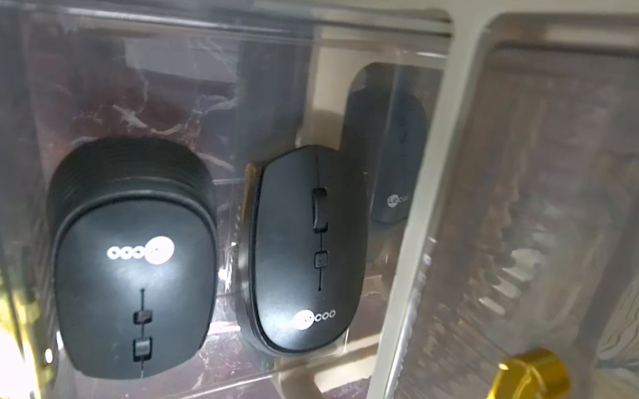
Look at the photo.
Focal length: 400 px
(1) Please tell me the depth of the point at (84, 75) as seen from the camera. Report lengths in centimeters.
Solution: The point at (84, 75) sits about 20.0 cm away.
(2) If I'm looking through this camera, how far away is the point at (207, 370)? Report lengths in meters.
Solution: Depth: 0.310 m.
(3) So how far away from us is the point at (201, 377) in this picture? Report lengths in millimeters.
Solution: Estimated at 310 mm.
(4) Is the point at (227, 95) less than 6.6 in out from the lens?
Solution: No
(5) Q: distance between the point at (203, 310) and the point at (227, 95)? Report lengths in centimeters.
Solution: I get 13.2 cm.
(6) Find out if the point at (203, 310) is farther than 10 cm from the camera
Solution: Yes
